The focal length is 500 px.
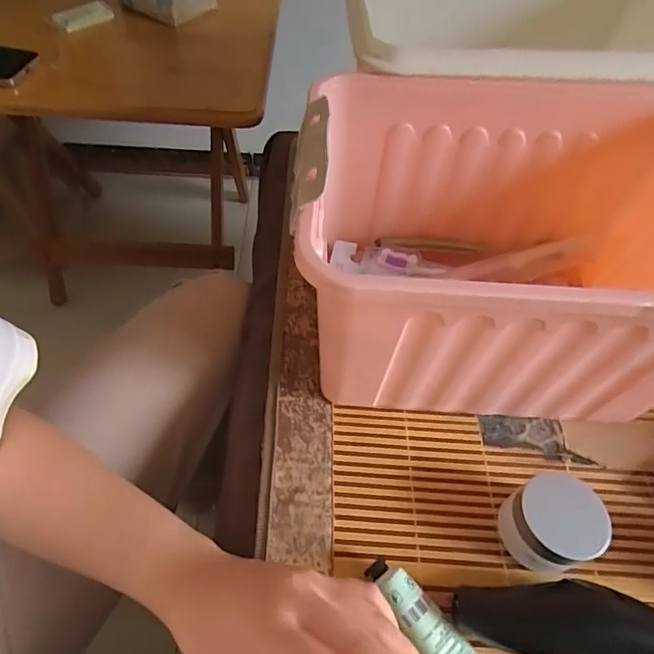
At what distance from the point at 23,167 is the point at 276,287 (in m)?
0.711

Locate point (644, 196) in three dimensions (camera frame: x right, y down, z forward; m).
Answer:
(0.250, -0.103, 0.416)

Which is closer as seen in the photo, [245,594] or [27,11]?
[245,594]

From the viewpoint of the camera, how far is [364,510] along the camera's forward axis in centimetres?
35.6

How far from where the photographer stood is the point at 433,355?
338 millimetres

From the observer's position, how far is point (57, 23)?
2.020 ft

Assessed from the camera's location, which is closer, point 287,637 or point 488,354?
point 287,637

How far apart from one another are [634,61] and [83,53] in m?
0.601

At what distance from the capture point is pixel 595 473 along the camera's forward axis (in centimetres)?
38.7

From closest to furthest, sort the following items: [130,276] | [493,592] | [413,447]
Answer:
[493,592] → [413,447] → [130,276]

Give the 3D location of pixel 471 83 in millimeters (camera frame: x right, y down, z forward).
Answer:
(102, -173, 365)

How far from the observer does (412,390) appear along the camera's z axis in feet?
1.267

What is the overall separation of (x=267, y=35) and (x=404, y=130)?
389 mm

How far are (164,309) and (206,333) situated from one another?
0.152ft

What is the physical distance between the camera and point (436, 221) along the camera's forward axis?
1.516ft

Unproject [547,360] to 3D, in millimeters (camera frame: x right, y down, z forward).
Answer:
(143, 22, 339)

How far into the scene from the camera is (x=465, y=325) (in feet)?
0.982

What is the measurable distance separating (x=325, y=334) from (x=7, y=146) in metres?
0.853

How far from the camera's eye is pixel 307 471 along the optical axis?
0.367 meters

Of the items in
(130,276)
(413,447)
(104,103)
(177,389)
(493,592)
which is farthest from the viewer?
(130,276)

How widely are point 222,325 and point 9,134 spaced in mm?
703

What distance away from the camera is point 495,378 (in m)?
0.366

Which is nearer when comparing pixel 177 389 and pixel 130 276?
pixel 177 389
